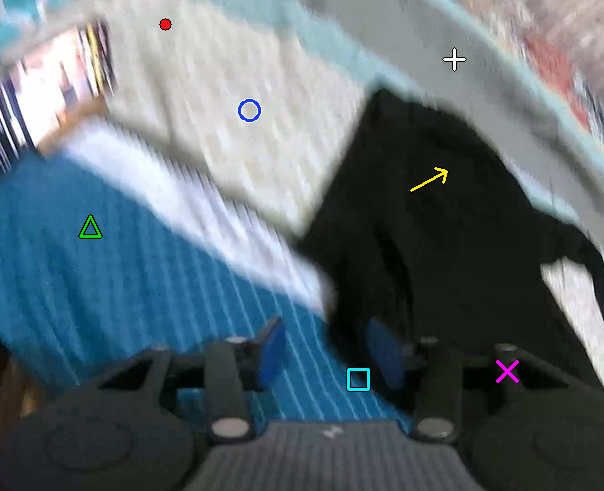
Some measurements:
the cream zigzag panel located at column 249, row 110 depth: 12.7 inches
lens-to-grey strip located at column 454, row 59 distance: 21.5 inches
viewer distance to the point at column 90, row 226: 8.6 inches
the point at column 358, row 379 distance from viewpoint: 9.7 inches
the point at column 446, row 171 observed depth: 15.8 inches
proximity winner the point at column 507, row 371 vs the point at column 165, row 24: the point at column 507, row 371
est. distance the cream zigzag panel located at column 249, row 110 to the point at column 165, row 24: 7.1 inches
